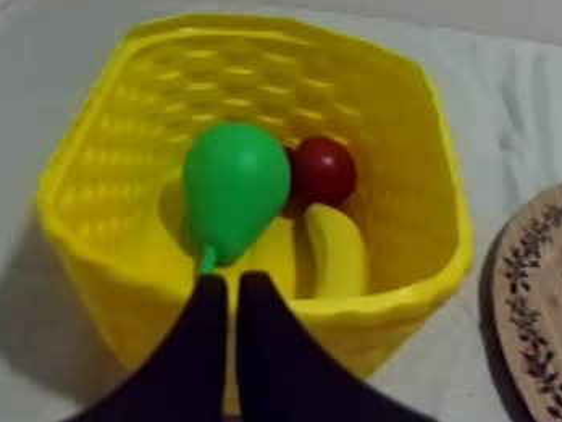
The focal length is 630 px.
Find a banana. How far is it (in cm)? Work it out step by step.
Location: (330, 254)
Edges: (312, 252), (364, 248)
Span in the image = √((364 - 312)² + (252 - 248)²) = 52 px
Real span ≈ 3.0 cm
Depth = focal length × real span / span in the image = 630 × 3.0 / 52 = 36.3 cm
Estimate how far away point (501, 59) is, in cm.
59.0
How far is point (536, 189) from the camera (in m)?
0.428
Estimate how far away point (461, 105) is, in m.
0.519
